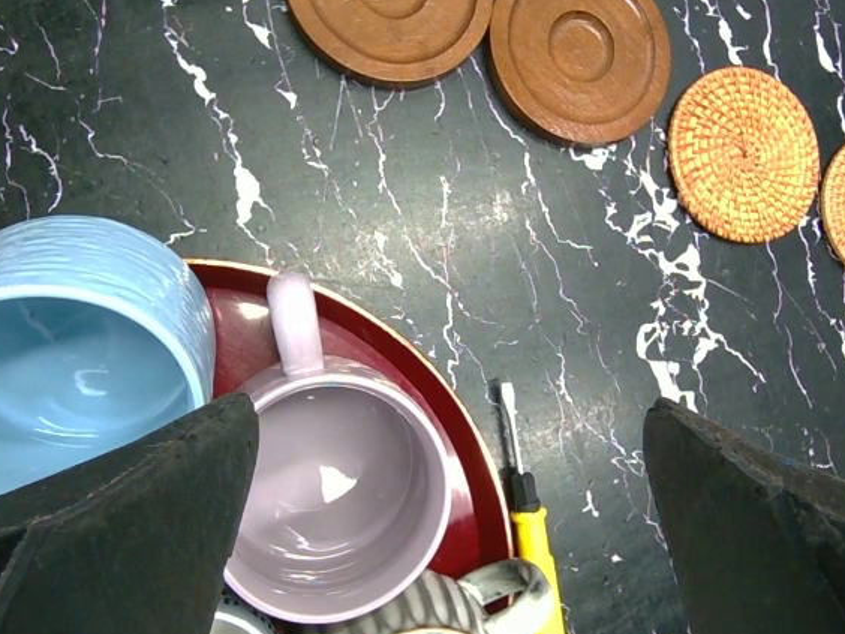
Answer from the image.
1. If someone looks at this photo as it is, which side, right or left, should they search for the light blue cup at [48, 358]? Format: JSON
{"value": "left"}
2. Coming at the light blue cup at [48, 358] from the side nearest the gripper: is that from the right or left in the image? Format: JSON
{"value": "right"}
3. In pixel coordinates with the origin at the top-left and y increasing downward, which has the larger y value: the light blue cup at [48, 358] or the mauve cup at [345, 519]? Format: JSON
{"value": "the mauve cup"}
